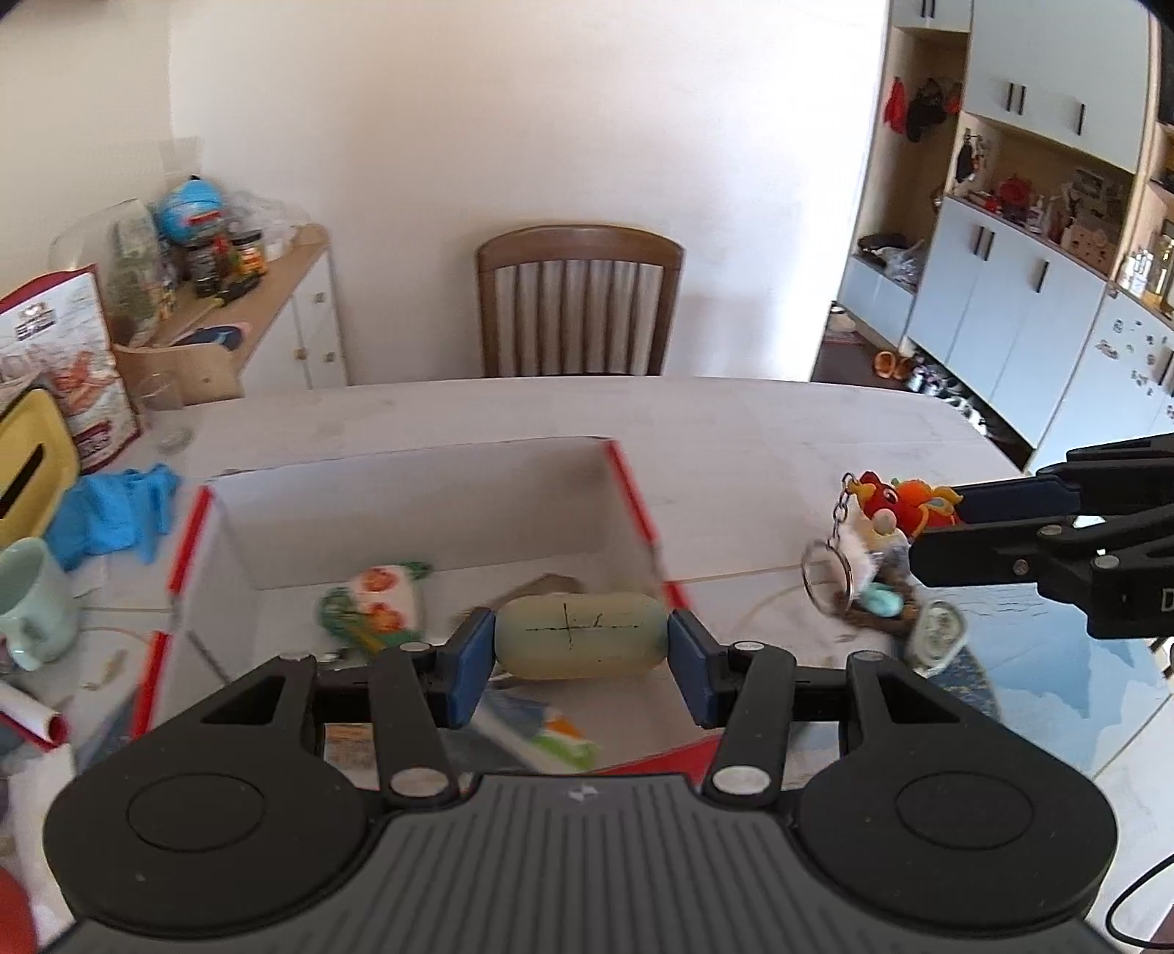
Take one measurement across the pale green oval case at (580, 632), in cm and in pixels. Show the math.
Physical size ~ 2.4 cm
Edge pixels: (580, 592), (582, 680)
Apparent size = sqrt((582 - 580)**2 + (680 - 592)**2) = 88 px
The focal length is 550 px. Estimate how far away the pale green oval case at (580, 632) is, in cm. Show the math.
Depth = focal length * physical size / apparent size = 550 * 2.4 / 88 = 15.0 cm
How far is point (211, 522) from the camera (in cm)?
29.6
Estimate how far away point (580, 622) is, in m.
0.14
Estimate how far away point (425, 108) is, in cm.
88.3
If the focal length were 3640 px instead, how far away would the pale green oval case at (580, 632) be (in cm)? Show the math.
Depth = focal length * physical size / apparent size = 3640 * 2.4 / 88 = 99.3 cm
